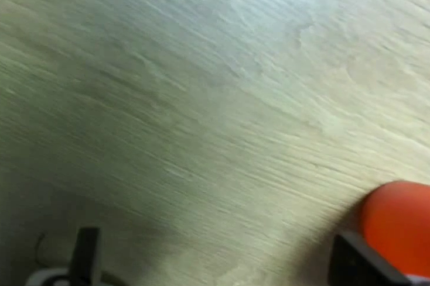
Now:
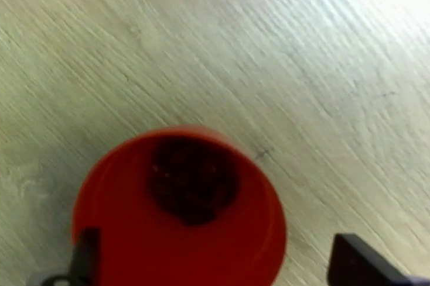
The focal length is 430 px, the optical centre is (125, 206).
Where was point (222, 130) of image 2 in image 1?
[414, 175]
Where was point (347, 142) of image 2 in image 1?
out of view
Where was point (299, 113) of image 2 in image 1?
out of view
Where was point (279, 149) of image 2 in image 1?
out of view
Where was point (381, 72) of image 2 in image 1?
out of view
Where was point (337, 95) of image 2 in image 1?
out of view
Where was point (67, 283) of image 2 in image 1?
on the gripper
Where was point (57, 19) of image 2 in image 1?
[235, 140]
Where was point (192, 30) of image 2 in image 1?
[369, 104]
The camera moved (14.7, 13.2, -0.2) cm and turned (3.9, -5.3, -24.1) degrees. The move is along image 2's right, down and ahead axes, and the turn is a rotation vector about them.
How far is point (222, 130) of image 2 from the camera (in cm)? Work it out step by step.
Same point in image 1: (414, 175)
Lens distortion: small
Corrected for the turn = (414, 175) rotated by (-3.9, 5.3, 24.1) degrees = (457, 341)
Disparity in x = 457 - 222 = 235 px
Pixels from centre = 457 - 125 = 332 px
Depth = (focal length * move right - pixels from centre * move ahead) / disparity = (430 * 14.7 - 332 * (-0.2)) / 235 = (6321 - (-66.4)) / 235 = 6387.4 / 235 = 27.2 cm
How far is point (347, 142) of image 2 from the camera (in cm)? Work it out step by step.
Same point in image 1: out of view, so can't triangulate
Depth ~ 25.9 cm
